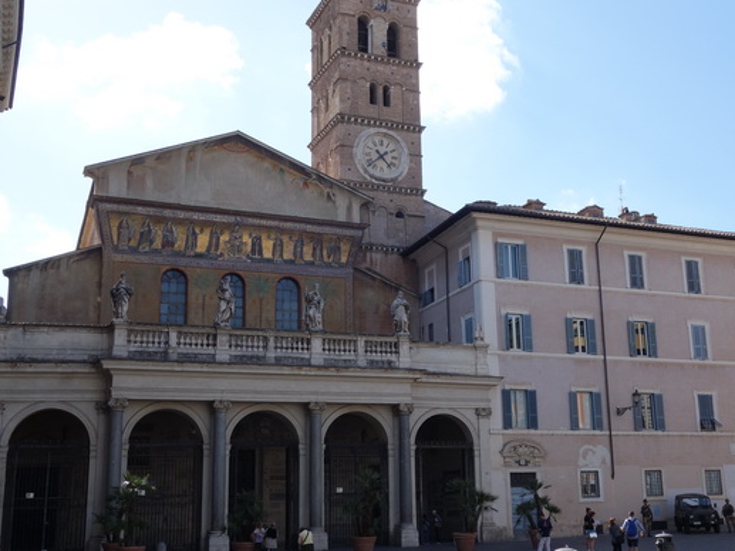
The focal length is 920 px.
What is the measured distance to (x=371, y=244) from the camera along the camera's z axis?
41.4 metres

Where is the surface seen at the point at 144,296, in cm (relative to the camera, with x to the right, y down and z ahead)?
(-769, 71, 3219)

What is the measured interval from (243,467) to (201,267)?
7.22 metres

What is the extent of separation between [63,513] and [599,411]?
1922 cm

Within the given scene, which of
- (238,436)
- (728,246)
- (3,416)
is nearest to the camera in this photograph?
(3,416)

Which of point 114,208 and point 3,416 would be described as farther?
point 114,208

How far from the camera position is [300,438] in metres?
29.5

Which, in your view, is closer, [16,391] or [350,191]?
[16,391]

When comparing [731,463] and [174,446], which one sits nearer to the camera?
[174,446]

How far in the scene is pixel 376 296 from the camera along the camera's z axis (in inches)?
1424

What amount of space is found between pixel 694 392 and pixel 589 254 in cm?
697

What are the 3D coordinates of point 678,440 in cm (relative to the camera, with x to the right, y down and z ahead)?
(1214, 646, 3544)

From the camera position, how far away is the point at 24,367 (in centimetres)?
2720

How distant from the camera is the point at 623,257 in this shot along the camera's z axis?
37.0 metres

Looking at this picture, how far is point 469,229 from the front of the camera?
35123mm

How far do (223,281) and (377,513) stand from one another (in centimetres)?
875

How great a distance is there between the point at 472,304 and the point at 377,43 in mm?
21502

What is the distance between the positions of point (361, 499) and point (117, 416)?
7.57m

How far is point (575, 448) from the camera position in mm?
33806

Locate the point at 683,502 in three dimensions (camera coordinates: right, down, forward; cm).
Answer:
(1155, 830, 3321)

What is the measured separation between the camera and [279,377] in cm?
2913

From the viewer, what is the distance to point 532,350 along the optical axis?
112ft

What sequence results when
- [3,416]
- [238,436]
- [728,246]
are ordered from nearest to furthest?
[3,416] < [238,436] < [728,246]
